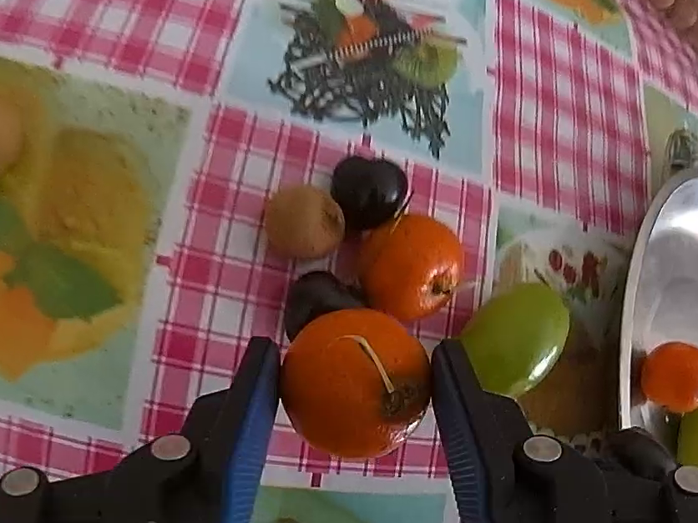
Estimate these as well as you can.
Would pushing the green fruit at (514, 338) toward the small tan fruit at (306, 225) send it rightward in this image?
No

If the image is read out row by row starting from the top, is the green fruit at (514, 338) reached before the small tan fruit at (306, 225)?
No

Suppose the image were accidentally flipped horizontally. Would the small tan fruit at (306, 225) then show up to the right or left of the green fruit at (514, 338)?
Right

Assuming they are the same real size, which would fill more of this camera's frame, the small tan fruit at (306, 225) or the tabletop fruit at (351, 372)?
The tabletop fruit

